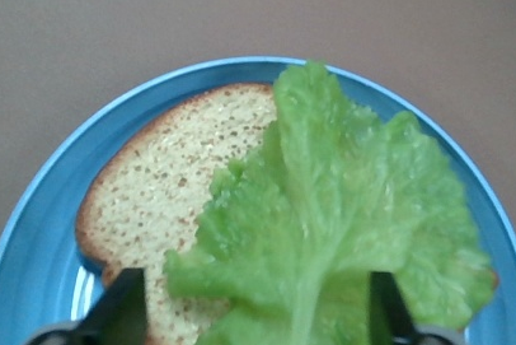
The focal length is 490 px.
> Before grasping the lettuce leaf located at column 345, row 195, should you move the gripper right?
Yes.
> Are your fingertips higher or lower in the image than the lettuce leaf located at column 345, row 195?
Lower.
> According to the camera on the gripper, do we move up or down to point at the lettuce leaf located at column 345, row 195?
Up.
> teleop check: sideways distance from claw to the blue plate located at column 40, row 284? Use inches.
Left: 3.1 inches.
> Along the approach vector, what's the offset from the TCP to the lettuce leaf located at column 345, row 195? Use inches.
Roughly 0.6 inches.
